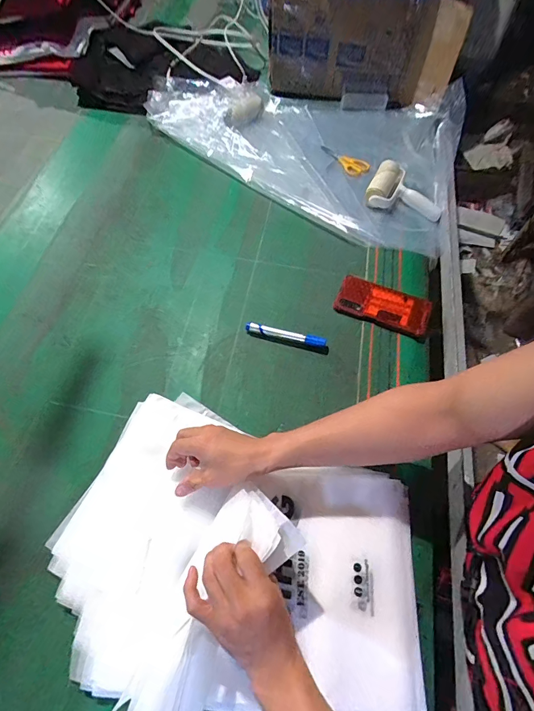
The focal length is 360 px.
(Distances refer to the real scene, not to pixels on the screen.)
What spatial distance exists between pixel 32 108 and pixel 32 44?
0.585 feet

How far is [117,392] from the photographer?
590mm

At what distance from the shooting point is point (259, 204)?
0.787 meters

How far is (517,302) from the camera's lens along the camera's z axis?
1.943 metres

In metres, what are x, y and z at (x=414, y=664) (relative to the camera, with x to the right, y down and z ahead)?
(0.170, 0.356, 0.407)

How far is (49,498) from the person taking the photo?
52.5cm

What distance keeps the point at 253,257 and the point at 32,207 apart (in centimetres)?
50.1

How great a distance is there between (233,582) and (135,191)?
2.567 ft

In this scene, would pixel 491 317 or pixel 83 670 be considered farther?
pixel 491 317

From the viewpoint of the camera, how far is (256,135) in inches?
33.87

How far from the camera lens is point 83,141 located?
35.53 inches

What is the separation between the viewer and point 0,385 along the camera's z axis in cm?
59.3

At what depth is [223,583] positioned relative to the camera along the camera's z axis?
0.347 m

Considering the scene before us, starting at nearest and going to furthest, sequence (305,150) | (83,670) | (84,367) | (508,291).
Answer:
(83,670)
(84,367)
(305,150)
(508,291)

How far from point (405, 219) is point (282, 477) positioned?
580 millimetres

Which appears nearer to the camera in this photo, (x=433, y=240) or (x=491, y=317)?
(x=433, y=240)

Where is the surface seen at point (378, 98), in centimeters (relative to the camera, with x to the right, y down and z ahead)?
(27.4, -63.0, 90.7)

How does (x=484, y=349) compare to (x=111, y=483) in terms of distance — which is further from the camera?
(x=484, y=349)

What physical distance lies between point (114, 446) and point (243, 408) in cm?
20.2

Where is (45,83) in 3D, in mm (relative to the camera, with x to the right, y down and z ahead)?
(-580, -712, 987)

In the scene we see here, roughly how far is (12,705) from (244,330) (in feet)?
1.830

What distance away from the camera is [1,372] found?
0.603 metres

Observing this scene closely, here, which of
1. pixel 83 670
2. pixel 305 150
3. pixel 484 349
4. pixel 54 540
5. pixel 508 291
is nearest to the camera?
pixel 83 670
